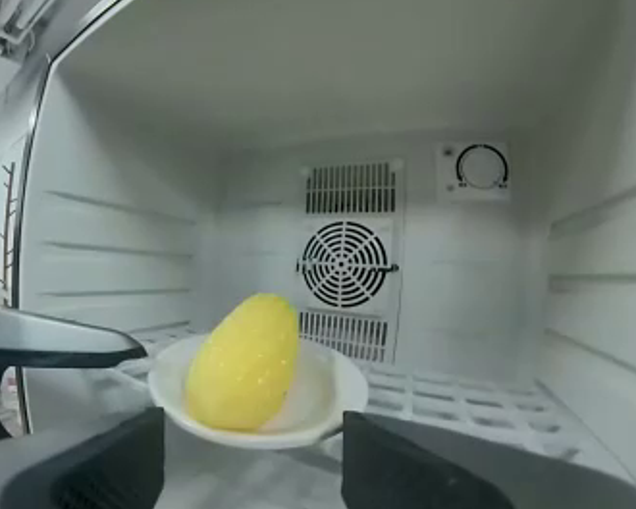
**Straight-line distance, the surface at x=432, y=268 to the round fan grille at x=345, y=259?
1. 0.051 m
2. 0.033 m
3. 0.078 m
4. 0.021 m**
3

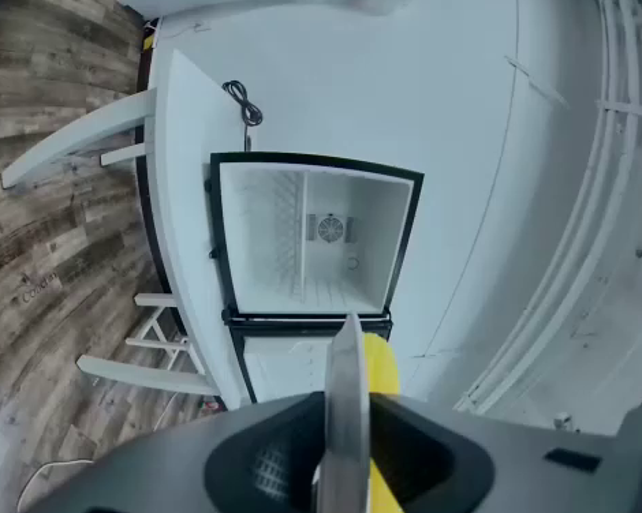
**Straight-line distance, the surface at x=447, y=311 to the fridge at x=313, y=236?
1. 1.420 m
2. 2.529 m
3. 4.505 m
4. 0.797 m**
1

